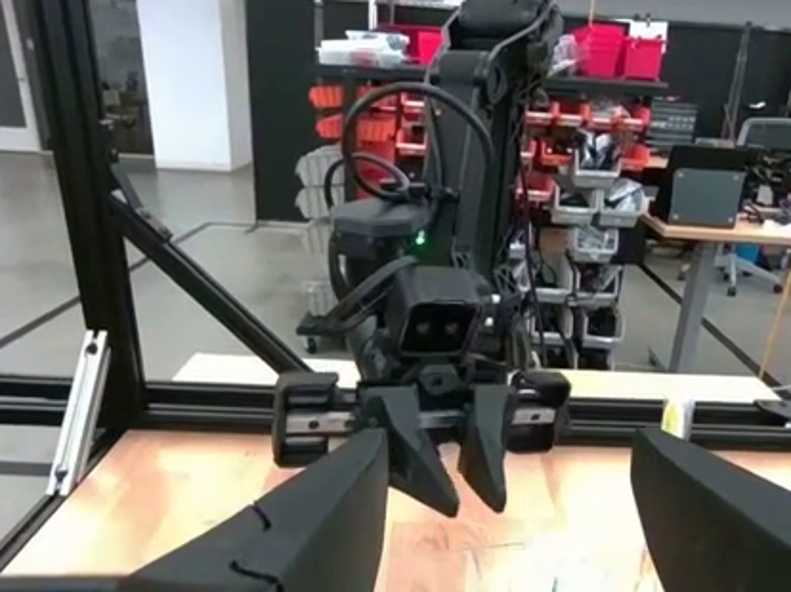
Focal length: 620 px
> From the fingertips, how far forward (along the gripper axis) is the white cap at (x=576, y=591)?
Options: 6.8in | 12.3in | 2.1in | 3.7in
6.8in
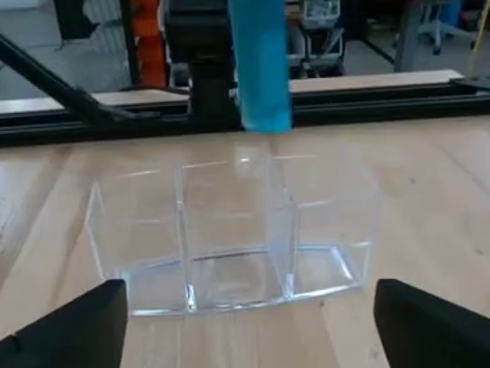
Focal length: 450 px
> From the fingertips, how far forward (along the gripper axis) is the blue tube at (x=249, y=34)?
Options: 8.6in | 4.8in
4.8in
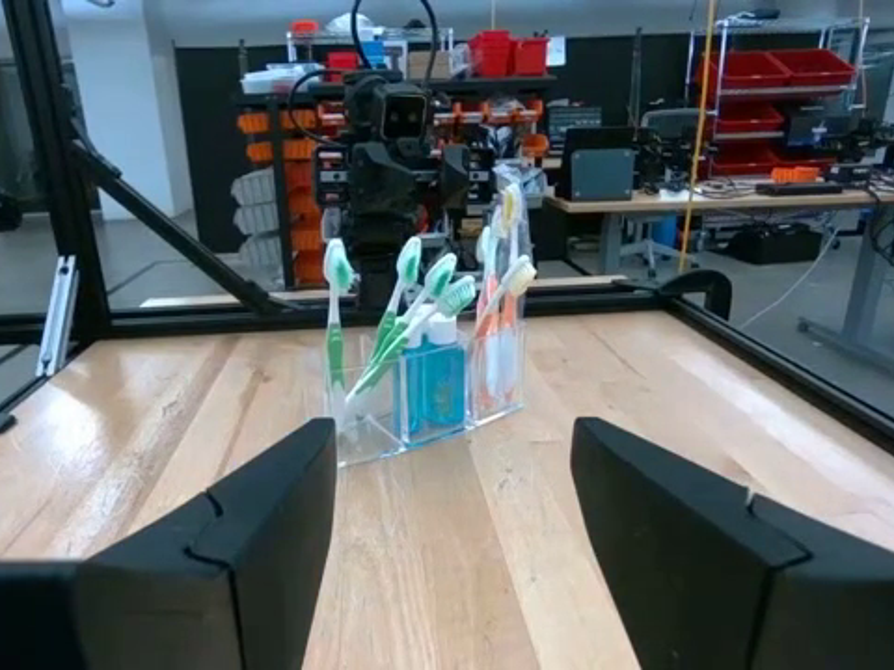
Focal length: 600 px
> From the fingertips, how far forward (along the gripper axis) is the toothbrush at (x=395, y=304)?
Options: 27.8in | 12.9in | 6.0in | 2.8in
12.9in
